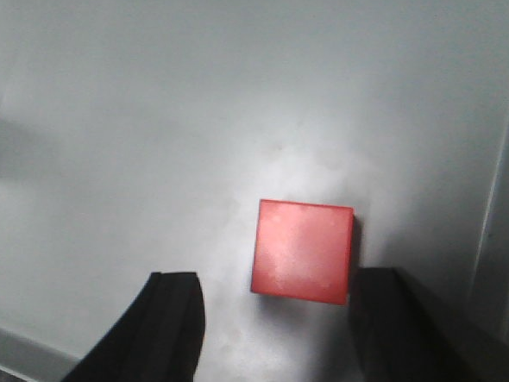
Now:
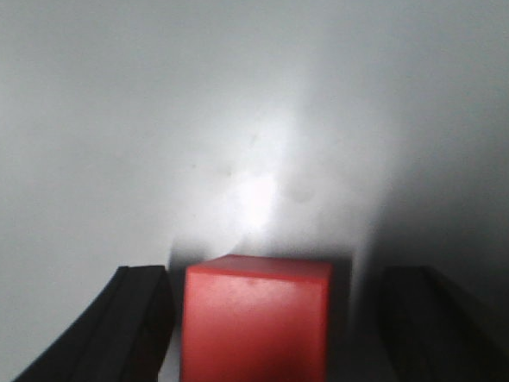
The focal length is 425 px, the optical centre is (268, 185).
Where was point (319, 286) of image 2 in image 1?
[348, 213]
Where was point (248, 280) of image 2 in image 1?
[300, 206]
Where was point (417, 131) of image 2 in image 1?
[419, 122]
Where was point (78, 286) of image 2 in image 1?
[164, 225]
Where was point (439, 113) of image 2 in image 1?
[435, 110]
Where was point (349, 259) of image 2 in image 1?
[365, 211]
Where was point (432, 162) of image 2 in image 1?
[429, 144]
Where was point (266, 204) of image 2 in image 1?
[306, 170]
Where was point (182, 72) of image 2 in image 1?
[249, 73]
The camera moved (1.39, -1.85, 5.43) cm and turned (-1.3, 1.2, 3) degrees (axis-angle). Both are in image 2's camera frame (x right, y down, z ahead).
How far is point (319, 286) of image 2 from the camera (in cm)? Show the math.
Same point in image 1: (348, 213)
Lens distortion: small
Corrected for the turn = (348, 213) rotated by (1.3, -1.2, -3) degrees = (340, 199)
Disparity in y = 199 − 286 = -87 px
Pixels from centre = 199 − 185 = 14 px
Depth = (focal length × move down − pixels from centre × move ahead) / disparity = (425 × (-1.85) − 14 × 5.43) / (-87) = (-786.25 − 76.02) / (-87) = -862.27 / (-87) = 9.9 cm
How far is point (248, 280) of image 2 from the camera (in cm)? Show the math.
Same point in image 1: (300, 206)
Lens distortion: small
Corrected for the turn = (300, 206) rotated by (1.3, -1.2, -3) degrees = (292, 195)
Disparity in y = 195 − 280 = -85 px
Pixels from centre = 195 − 185 = 10 px
Depth = (focal length × move down − pixels from centre × move ahead) / disparity = (425 × (-1.85) − 10 × 5.43) / (-85) = (-786.25 − 54.3) / (-85) = -840.55 / (-85) = 9.9 cm
